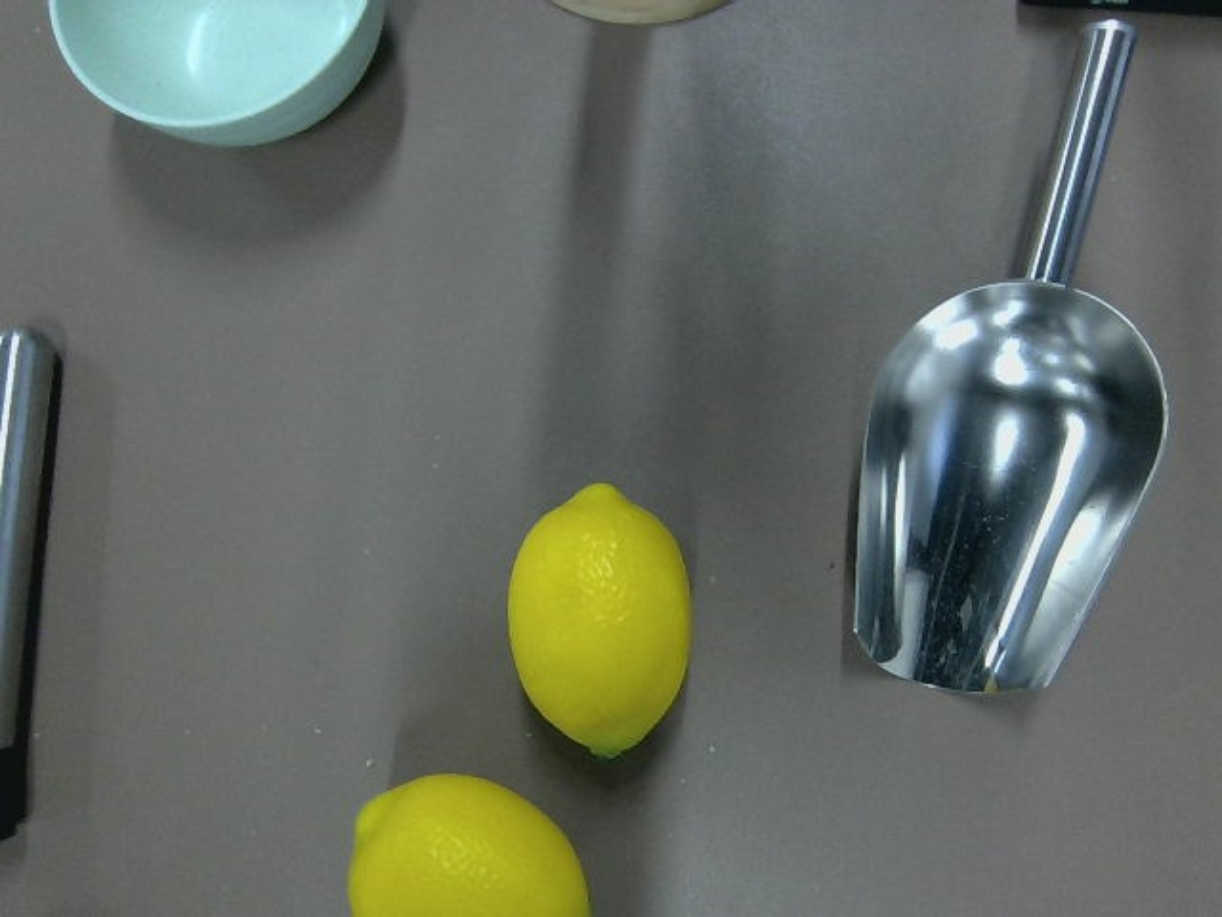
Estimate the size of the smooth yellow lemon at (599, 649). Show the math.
True span: about 9.3 cm
Edge pixels: (599, 484), (599, 755)
Span in pixels = 755 - 484 = 271 px
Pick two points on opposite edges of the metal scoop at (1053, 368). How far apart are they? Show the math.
True span: about 8.5 cm
Edge pixels: (932, 312), (1165, 421)
Span in pixels = sqrt((1165 - 932)^2 + (421 - 312)^2) = 257 px
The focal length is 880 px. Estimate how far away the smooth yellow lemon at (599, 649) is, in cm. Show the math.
Distance from the camera = focal length * true span / span in pixels = 880 * 9.3 / 271 = 30.2 cm
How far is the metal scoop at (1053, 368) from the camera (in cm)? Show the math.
Distance from the camera = focal length * true span / span in pixels = 880 * 8.5 / 257 = 29.1 cm
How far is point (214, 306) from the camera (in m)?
0.38
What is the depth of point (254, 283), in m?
0.38
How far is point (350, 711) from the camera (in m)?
0.35
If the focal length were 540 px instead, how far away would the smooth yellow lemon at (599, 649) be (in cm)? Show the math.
Distance from the camera = focal length * true span / span in pixels = 540 * 9.3 / 271 = 18.5 cm
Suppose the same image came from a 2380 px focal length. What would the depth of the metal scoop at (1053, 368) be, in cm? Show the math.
Distance from the camera = focal length * true span / span in pixels = 2380 * 8.5 / 257 = 78.7 cm
